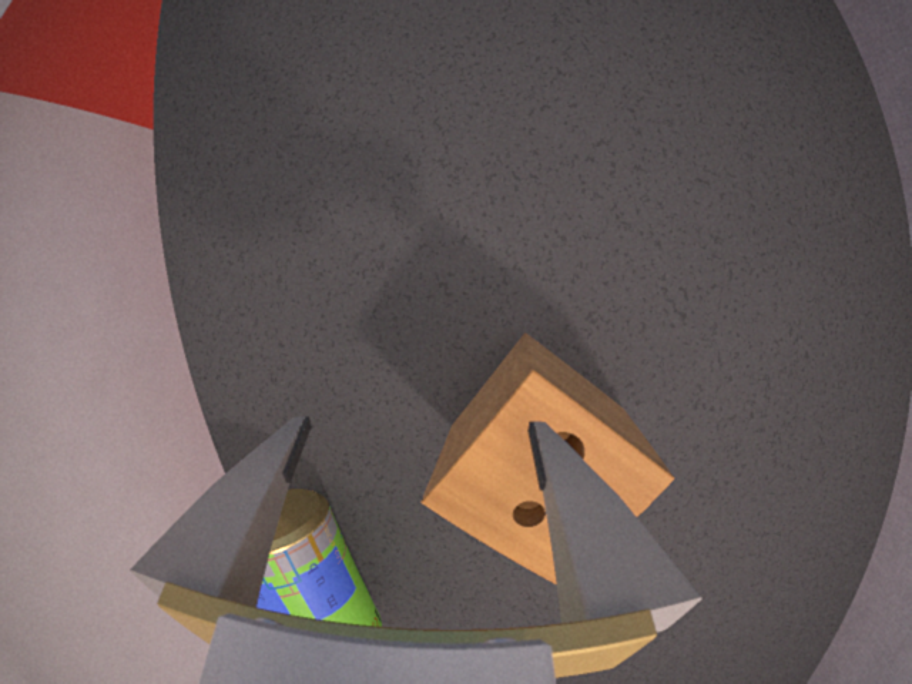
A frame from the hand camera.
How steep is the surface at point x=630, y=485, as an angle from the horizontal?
roughly 0 deg
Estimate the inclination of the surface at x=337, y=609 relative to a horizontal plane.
roughly 61 deg
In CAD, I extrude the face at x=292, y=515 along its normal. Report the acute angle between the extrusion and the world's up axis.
roughly 90 deg
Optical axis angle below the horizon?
roughly 77 deg
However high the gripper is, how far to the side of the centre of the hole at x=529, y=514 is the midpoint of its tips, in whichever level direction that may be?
roughly 5 cm
